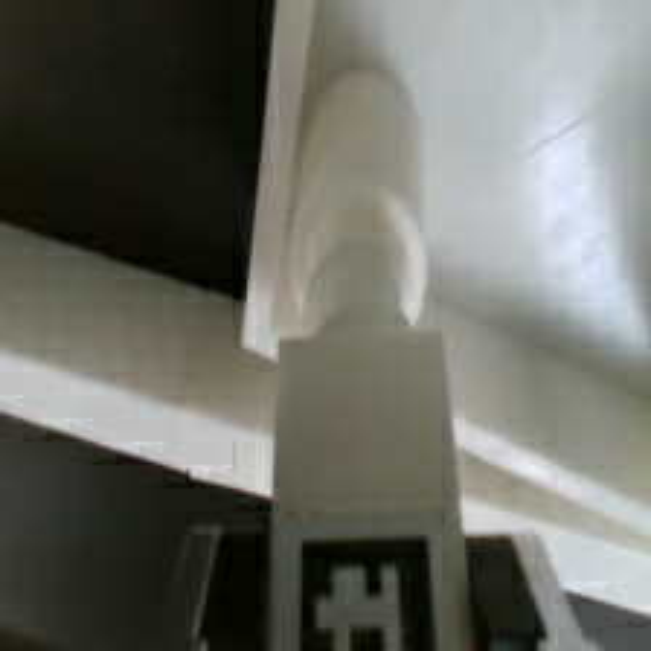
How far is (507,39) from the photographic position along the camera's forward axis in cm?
10.7

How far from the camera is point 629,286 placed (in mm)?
132

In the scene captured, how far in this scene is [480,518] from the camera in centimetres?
14.1

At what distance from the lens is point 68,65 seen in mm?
128

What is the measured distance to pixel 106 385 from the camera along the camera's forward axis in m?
0.139

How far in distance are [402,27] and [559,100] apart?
0.130 ft

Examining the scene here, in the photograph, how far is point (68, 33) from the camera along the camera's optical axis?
0.407 ft

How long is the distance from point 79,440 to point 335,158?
0.171 meters

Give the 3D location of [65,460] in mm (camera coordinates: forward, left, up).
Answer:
(217, 125, -37)

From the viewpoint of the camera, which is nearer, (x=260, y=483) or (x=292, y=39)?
(x=292, y=39)

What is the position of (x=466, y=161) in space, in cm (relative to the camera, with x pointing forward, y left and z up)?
(12.1, -3.6, 2.4)

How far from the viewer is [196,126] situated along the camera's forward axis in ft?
0.429

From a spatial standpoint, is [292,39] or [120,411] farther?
[120,411]

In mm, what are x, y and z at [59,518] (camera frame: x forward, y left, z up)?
(244, 143, -59)

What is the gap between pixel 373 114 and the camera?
9.6 cm

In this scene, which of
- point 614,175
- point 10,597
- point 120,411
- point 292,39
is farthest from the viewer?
point 10,597

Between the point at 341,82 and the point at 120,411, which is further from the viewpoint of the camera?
the point at 120,411

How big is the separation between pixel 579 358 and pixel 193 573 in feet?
0.400

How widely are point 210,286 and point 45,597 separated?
0.223 metres

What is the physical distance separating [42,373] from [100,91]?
0.168 feet

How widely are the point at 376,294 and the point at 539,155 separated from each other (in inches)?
2.42

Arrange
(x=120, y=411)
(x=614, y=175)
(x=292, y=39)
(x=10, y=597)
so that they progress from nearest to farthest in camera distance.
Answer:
(x=292, y=39) < (x=614, y=175) < (x=120, y=411) < (x=10, y=597)

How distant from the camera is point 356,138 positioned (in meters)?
0.094
